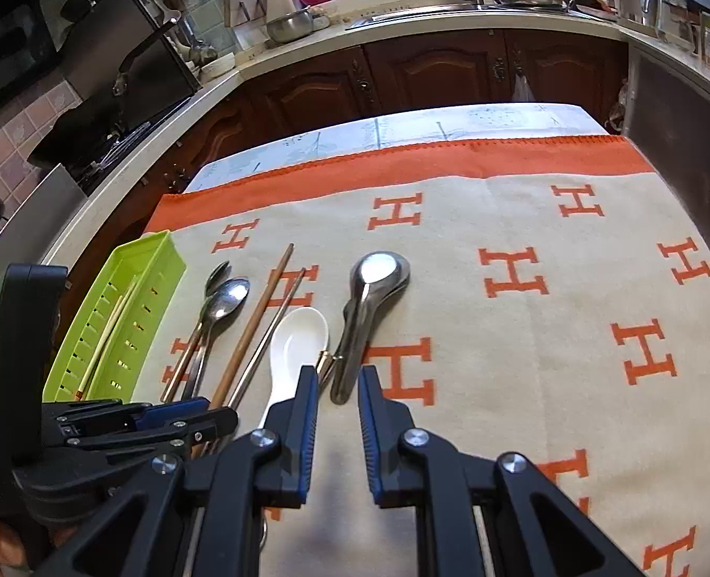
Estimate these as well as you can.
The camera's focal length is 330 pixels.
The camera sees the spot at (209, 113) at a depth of 0.630 meters.
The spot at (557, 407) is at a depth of 0.148 meters.
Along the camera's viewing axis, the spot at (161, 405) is 0.173 meters out.
